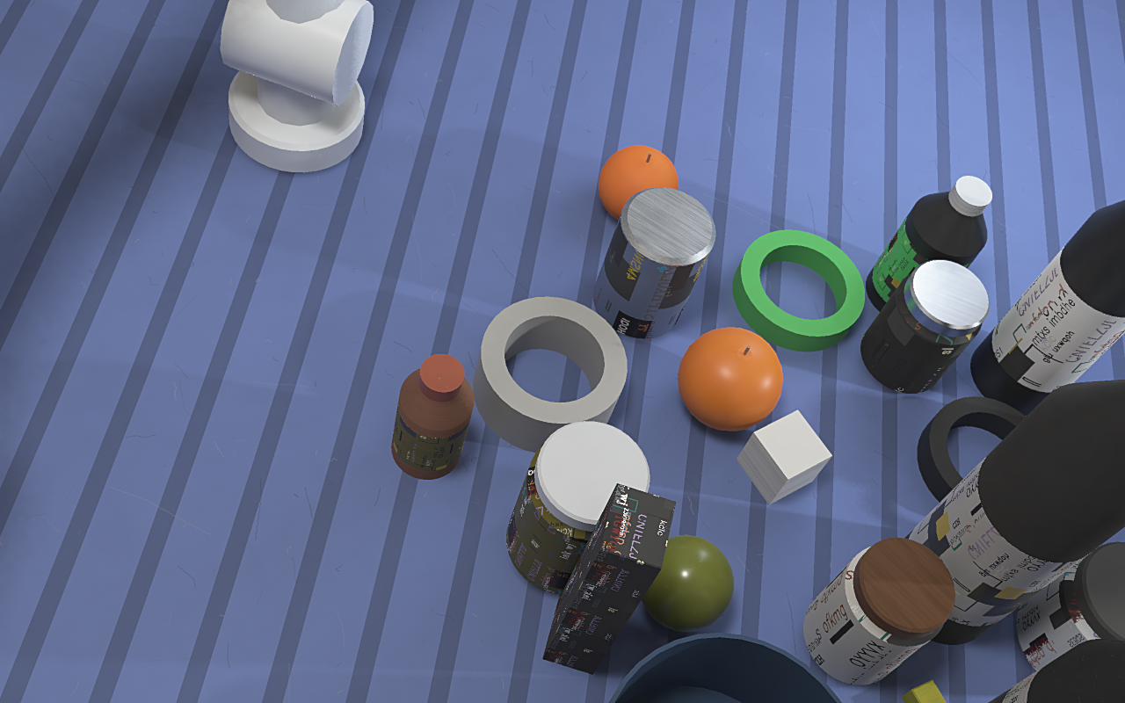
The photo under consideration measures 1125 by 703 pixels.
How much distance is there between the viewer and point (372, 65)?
114.3cm

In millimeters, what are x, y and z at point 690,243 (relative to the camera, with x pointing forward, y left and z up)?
(959, -95, 80)

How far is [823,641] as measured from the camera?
893mm

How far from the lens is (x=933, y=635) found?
84.9 cm

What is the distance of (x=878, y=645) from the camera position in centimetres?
84.8

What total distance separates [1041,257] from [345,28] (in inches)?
25.75

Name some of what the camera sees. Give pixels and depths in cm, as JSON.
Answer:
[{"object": "bottle", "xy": [432, 418], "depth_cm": 87.1}]

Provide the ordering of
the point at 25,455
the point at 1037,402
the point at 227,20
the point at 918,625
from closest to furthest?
the point at 918,625 < the point at 25,455 < the point at 227,20 < the point at 1037,402

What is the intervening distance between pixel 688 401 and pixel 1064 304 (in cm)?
29.0

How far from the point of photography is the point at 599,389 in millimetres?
950

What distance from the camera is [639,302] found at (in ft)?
3.263

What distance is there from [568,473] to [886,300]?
1.299ft

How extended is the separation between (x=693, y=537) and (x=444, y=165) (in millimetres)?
402

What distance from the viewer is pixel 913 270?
1.047 metres

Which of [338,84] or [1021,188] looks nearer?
[338,84]

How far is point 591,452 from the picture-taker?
0.837m

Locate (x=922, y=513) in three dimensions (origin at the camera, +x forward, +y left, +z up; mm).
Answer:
(1002, -281, -126)

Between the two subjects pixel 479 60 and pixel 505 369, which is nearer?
pixel 505 369
